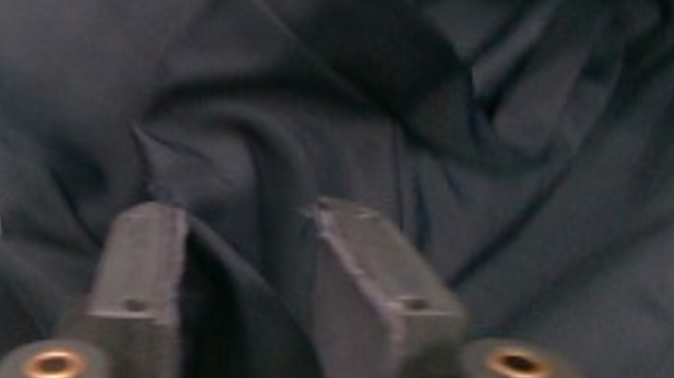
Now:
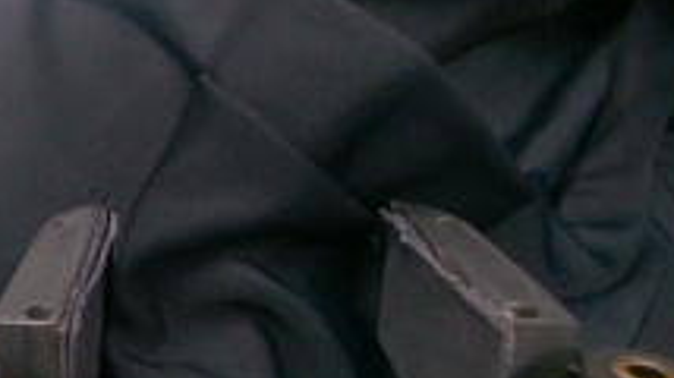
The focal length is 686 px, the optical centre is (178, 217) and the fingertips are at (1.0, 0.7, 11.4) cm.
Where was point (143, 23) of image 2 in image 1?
out of view
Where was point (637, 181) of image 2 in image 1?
[552, 106]
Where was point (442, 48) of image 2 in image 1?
out of view
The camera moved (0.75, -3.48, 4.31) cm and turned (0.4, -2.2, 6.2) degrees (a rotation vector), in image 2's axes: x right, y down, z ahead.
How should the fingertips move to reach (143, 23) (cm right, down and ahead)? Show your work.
Match in image 1: out of view, so can't triangulate
Depth ≈ 15.3 cm
Right of the camera = (x - centre x) · depth / focal length = (143 - 178) · 15.3 / 686 = -0.8 cm
Down from the camera = (y - centre y) · depth / focal length = (23 - 217) · 15.3 / 686 = -4.3 cm
Offset = (right, down, depth) - fingertips = (-0.8, -4.3, 15.3) - (1.0, 0.7, 11.4) = (-1.8, -5.0, 3.9) cm
Between the fingers? no
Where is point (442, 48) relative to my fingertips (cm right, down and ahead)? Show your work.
Match in image 1: out of view, so can't triangulate
Depth ≈ 14.4 cm
Right of the camera = (x - centre x) · depth / focal length = (442 - 178) · 14.4 / 686 = 5.5 cm
Down from the camera = (y - centre y) · depth / focal length = (48 - 217) · 14.4 / 686 = -3.5 cm
Offset = (right, down, depth) - fingertips = (5.5, -3.5, 14.4) - (1.0, 0.7, 11.4) = (4.5, -4.2, 3.0) cm
Between the fingers? no
